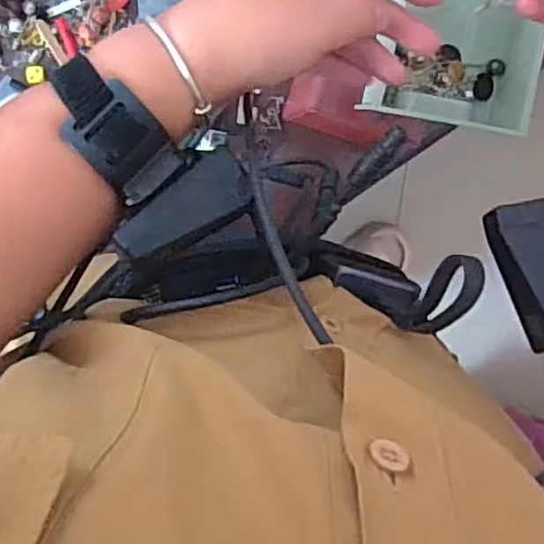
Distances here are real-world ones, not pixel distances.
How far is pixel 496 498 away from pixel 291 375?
3.97 inches

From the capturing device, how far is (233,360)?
30.0cm

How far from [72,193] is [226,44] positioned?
96 mm

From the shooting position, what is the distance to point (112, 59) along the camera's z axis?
286 mm

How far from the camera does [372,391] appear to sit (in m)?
0.231

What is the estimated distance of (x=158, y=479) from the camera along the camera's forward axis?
182mm

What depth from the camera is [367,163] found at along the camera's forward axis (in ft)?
1.034

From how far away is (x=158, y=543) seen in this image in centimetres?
16.2

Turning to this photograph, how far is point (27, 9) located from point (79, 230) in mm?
413

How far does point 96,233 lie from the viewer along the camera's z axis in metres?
0.307

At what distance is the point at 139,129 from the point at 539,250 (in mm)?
193

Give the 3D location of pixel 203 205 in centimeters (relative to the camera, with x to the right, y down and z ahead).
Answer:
(-3.4, -3.2, 31.5)

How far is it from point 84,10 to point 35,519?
55.5cm

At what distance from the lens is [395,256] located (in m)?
1.312

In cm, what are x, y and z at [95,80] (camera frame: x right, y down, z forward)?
(-7.8, -8.5, 28.3)

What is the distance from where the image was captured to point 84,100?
0.915ft

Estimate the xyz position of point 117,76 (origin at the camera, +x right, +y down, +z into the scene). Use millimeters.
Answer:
(-69, -87, 283)
